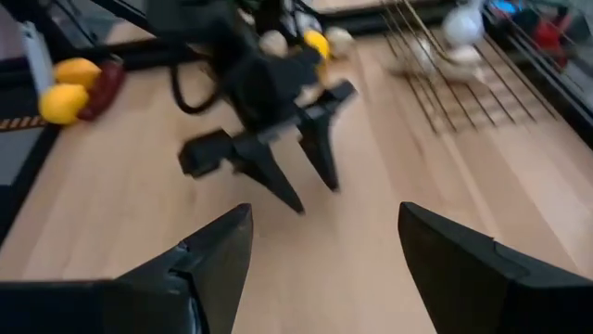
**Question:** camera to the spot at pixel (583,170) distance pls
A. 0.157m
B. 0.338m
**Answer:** B

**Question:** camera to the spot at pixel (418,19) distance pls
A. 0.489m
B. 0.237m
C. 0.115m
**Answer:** A

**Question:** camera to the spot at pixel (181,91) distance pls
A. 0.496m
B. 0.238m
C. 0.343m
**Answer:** A

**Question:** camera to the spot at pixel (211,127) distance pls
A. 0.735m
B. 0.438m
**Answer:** B

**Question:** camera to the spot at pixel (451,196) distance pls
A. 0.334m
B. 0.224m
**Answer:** A

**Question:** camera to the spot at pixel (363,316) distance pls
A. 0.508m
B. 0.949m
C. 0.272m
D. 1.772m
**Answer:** C

